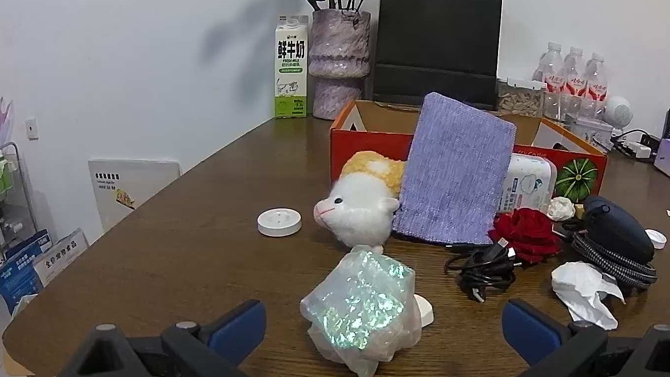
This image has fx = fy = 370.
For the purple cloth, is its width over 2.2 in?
yep

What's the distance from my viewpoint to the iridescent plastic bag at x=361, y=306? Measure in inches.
6.9 in

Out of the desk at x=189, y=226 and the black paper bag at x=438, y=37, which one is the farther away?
the black paper bag

